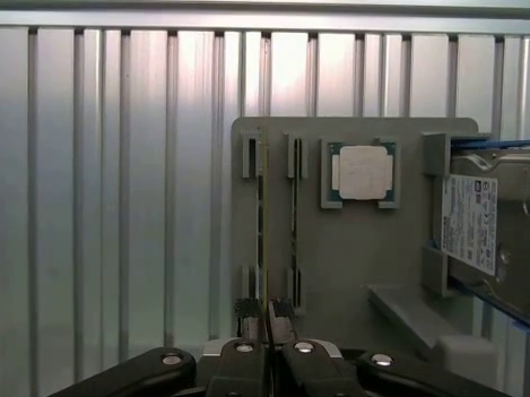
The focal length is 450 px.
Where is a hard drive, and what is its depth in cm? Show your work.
Position in the image: (517, 241)
Endpoints: (518, 148), (518, 319)
Apparent size = 319 - 148 = 171 px
True size ≈ 10.0 cm
Distance from the camera = focal length * true size / apparent size = 450 * 10.0 / 171 = 26.3 cm
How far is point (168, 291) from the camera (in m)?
0.384
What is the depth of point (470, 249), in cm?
30.7
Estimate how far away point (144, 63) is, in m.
0.377
